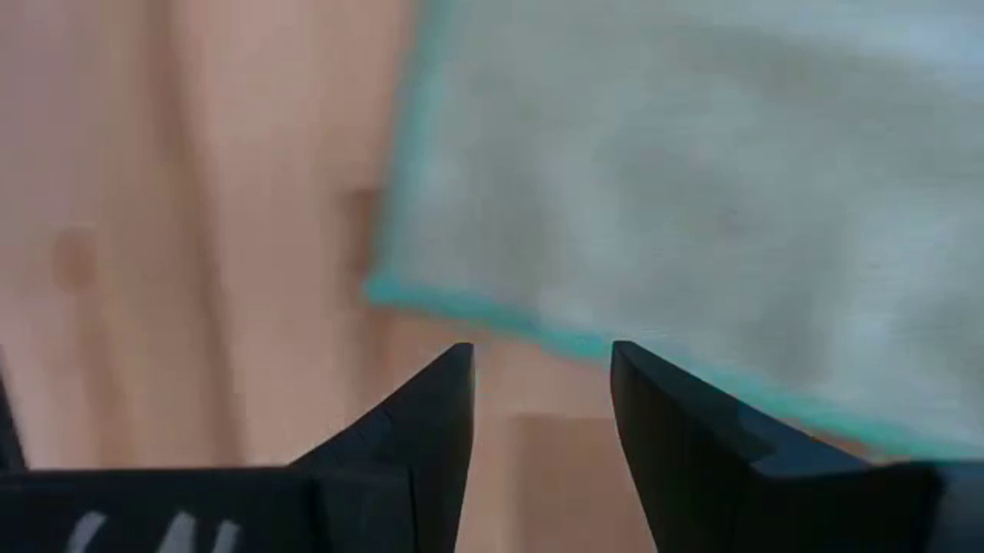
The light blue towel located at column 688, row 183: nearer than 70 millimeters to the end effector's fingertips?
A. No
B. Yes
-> B
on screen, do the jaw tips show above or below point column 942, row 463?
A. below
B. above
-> B
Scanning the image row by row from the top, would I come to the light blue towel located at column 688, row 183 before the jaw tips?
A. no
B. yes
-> B
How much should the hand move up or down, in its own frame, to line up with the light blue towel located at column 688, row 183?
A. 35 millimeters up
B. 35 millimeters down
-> A
